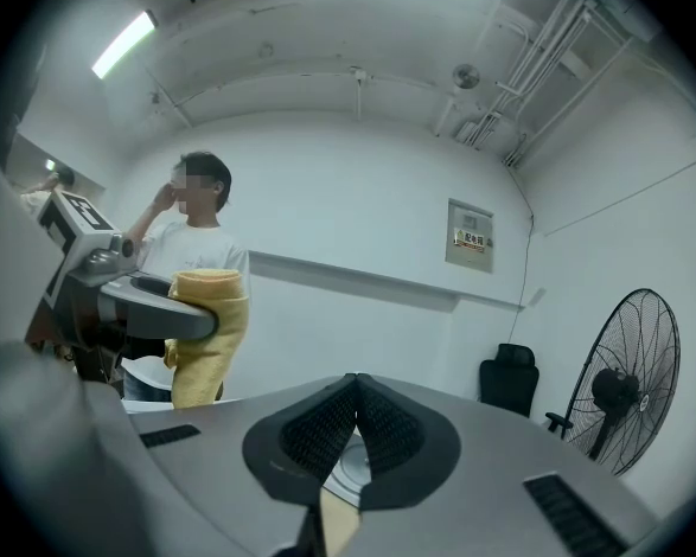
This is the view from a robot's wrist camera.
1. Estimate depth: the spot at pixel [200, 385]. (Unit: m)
Along the camera's viewing axis, the spot at pixel [200, 385] is 0.13 metres out.
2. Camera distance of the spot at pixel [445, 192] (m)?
The spot at pixel [445, 192] appears at a camera distance of 1.27 metres.
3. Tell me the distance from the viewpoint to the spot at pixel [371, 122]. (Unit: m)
The spot at pixel [371, 122] sits 1.38 metres from the camera.
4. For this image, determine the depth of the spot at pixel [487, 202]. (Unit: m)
From the lens, the spot at pixel [487, 202] is about 1.26 metres away.
